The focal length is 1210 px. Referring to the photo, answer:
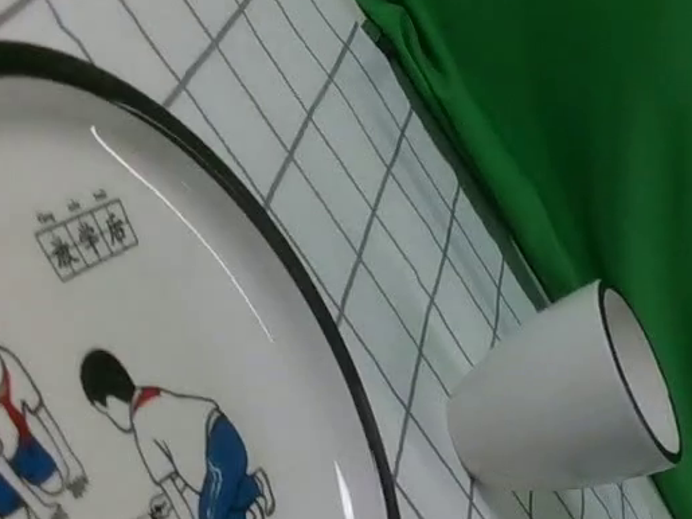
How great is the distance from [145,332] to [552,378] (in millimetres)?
183

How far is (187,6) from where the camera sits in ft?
1.394

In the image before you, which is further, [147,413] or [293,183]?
[293,183]

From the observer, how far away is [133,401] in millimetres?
290

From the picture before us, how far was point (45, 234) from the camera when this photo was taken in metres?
0.289

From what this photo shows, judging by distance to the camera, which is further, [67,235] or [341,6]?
[341,6]

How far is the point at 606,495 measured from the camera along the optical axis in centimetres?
61.9

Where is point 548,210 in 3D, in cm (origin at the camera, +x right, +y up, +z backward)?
(11.1, 2.7, -66.2)

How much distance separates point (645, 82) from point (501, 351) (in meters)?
0.230

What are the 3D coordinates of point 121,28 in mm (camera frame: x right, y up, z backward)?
(-66, 69, -379)

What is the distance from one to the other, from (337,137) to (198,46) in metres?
0.090

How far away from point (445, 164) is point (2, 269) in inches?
14.01

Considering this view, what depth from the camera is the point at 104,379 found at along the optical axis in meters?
0.285

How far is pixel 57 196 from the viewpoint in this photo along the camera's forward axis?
298 millimetres

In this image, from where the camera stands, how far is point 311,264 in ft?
1.384

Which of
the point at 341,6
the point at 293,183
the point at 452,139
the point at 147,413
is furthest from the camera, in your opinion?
the point at 452,139

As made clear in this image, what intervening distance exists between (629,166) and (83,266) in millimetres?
413

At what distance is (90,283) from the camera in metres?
0.295

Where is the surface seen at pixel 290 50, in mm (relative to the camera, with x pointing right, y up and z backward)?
(-21, 83, -490)

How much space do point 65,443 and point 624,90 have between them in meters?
0.439

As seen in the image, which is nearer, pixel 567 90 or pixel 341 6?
pixel 341 6

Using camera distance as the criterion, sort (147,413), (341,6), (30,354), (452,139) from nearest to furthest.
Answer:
(30,354), (147,413), (341,6), (452,139)

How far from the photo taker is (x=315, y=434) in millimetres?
344
